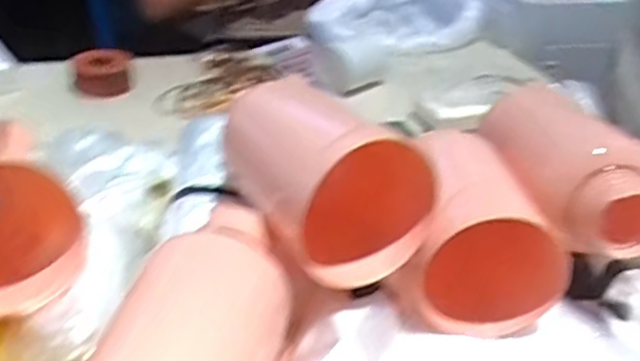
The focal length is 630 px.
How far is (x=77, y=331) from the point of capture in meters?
0.508

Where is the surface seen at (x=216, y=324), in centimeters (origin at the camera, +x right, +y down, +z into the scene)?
(-7.8, 10.9, 47.8)

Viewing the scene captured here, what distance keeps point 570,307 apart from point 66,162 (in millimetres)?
572

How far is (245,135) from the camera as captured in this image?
23.76 inches

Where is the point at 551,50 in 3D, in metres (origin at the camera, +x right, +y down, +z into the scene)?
(0.626, -0.350, 1.705)

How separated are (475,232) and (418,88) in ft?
2.583

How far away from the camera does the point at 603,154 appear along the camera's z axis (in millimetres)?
615

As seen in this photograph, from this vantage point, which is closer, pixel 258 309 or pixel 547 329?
pixel 258 309

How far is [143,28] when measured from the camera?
138.7cm

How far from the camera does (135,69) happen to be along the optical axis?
42.24 inches

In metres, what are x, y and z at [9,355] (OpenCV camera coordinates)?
(-0.258, 0.145, 0.525)

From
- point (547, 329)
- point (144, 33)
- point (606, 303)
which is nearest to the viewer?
point (547, 329)

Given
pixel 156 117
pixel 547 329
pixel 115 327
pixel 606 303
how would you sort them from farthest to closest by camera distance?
pixel 156 117, pixel 606 303, pixel 547 329, pixel 115 327

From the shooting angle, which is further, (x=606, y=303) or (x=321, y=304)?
(x=606, y=303)

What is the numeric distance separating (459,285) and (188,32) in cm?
98.7

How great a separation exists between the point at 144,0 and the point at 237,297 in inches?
40.04

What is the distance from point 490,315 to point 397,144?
23.4 cm

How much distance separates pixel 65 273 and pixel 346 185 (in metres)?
0.260

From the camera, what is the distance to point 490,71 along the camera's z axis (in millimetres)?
1288

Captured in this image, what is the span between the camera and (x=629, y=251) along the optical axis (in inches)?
22.83

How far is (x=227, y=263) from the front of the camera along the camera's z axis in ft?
1.608

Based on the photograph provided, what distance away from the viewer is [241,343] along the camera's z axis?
481 millimetres

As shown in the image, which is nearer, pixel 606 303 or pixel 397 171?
pixel 397 171
